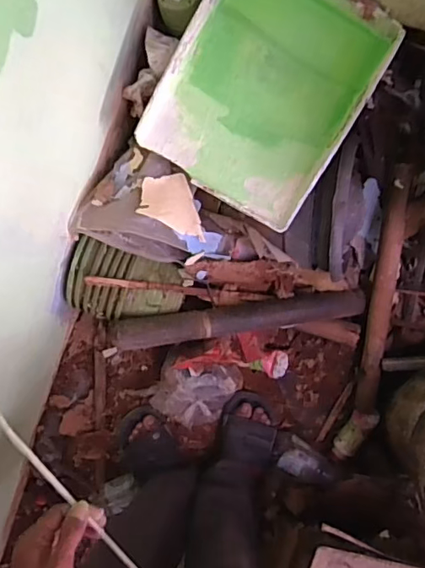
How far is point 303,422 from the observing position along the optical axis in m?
1.098

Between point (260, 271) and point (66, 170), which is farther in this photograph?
point (260, 271)

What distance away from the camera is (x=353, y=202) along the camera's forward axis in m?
0.882

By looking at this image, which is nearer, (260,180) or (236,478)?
(260,180)

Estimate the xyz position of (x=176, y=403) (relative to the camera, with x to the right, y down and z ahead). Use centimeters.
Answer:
(-7.0, 24.0, 100.9)

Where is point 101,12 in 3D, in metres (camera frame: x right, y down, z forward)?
(-0.149, -0.367, 0.734)

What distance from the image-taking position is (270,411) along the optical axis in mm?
1071

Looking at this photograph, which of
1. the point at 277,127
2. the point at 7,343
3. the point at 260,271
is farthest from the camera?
the point at 260,271

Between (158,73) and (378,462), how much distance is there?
91.2cm

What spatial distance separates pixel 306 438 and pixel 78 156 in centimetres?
73.6

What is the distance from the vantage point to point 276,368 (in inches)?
40.21

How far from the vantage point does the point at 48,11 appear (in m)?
0.588

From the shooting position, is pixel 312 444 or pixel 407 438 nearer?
pixel 407 438

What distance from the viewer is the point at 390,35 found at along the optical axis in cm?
81.1

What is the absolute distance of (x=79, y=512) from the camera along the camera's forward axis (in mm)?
521

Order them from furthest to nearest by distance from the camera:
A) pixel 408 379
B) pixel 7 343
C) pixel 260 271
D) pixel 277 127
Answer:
1. pixel 408 379
2. pixel 260 271
3. pixel 277 127
4. pixel 7 343

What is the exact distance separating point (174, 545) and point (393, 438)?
1.666ft

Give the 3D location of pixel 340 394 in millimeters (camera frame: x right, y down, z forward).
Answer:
(274, 237, 1067)

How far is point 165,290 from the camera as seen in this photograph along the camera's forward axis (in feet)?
3.078

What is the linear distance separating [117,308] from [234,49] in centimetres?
47.3

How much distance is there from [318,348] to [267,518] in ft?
1.301

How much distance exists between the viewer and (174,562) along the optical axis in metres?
0.802

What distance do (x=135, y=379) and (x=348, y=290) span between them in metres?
0.478
